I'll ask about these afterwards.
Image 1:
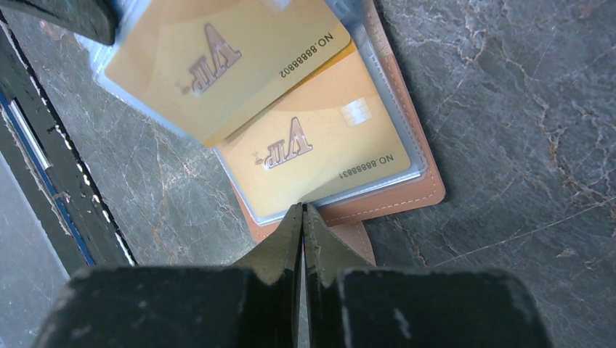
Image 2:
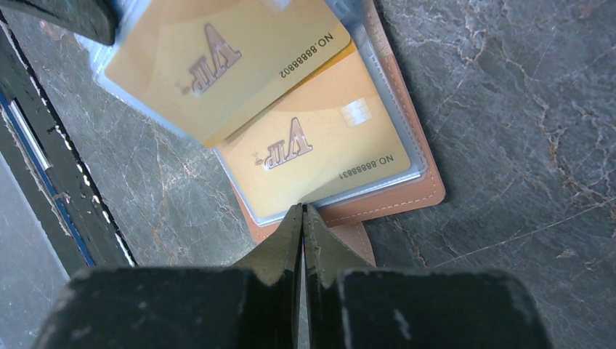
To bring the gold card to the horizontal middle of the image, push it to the right.
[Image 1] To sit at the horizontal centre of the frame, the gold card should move right.
